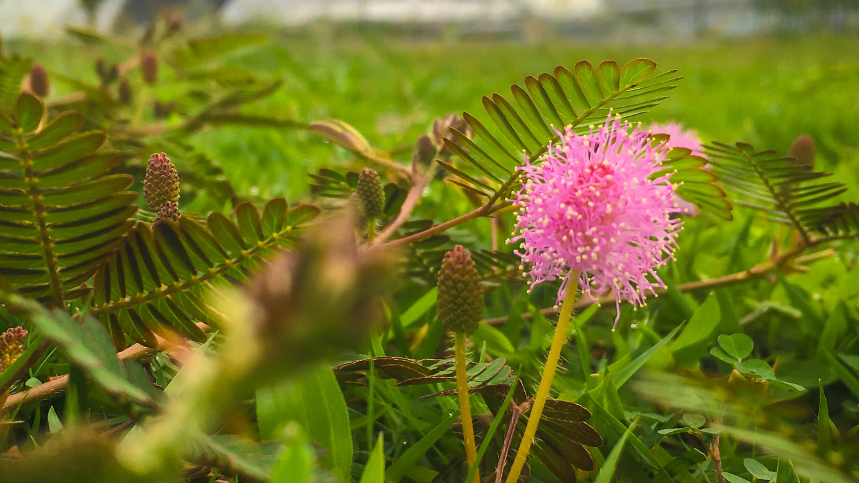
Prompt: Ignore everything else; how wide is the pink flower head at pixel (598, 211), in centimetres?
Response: ~1.9 cm

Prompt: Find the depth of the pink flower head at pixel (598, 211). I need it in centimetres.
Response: ~9.6 cm

